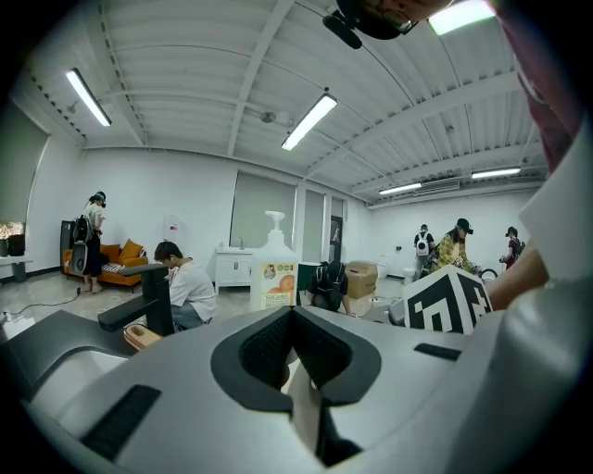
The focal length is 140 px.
Input: What's the distance from my viewpoint to the spot at (236,272)?
Options: 3.96 m | 2.28 m | 1.31 m | 6.87 m
Output: 2.28 m
Input: How far off is the spot at (213,205) from the spot at (236,272)?
Options: 0.98 m | 1.40 m
Output: 1.40 m
Input: Judging from the image, how far is the spot at (360,313) from the spot at (361,140)?
Options: 1.37 m | 0.69 m | 2.71 m | 0.35 m
Output: 2.71 m
